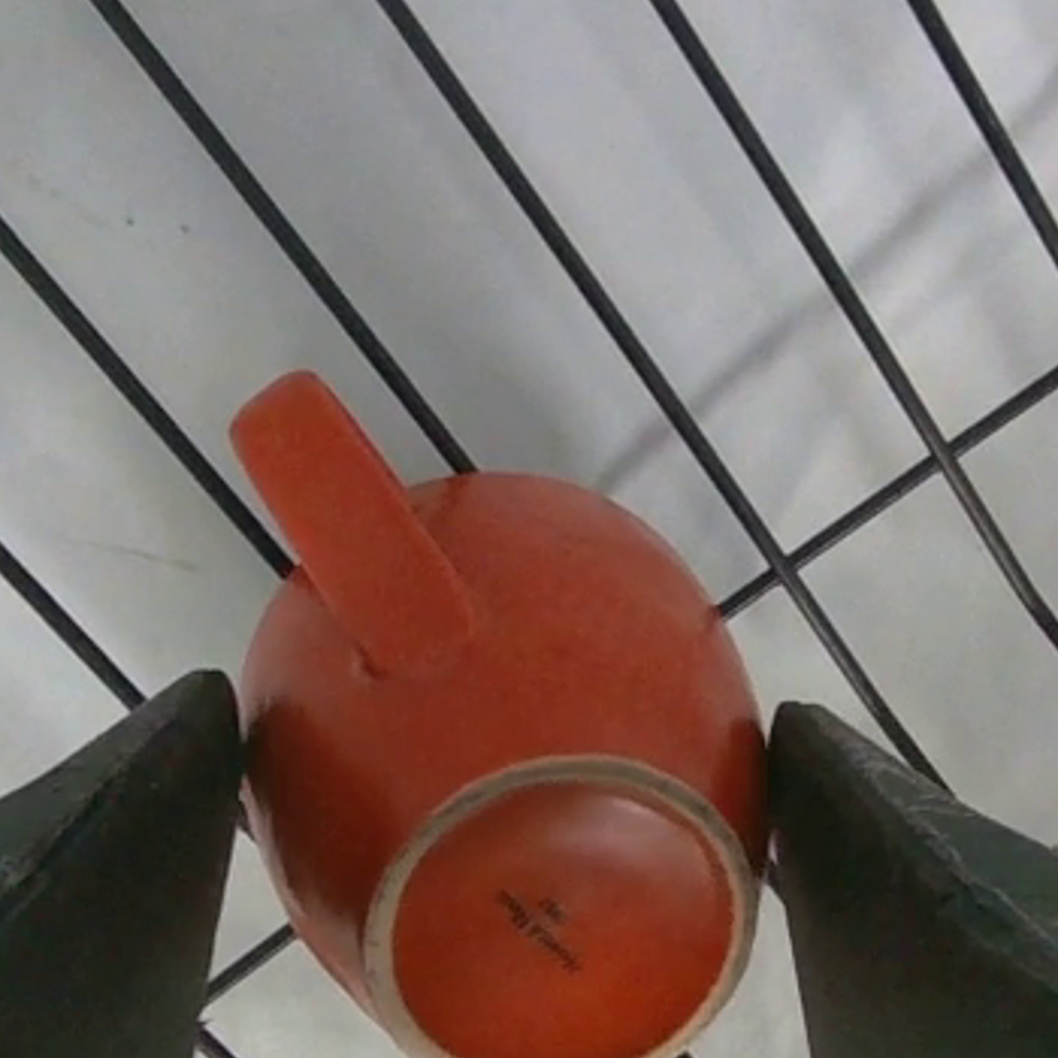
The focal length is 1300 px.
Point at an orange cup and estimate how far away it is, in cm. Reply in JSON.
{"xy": [509, 754], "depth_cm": 11.5}
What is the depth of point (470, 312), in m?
0.184
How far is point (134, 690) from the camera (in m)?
0.191
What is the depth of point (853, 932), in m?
0.111
